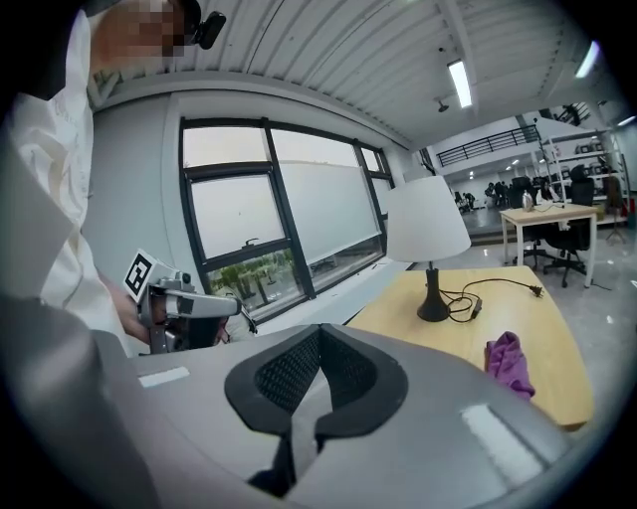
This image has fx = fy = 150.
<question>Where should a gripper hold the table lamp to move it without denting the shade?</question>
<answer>By its dark base or stem.</answer>
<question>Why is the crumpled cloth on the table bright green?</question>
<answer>The crumpled cloth on the table is purple, not green.</answer>
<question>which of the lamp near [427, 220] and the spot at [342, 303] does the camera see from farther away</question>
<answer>spot at [342, 303]</answer>
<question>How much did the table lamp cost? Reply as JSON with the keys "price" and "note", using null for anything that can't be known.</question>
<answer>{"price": null, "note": "The photo doesn't show what the lamp cost."}</answer>
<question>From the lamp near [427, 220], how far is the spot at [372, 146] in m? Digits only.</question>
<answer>3.35</answer>
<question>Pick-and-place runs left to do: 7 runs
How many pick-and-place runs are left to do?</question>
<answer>There are 7 runs left to do.</answer>
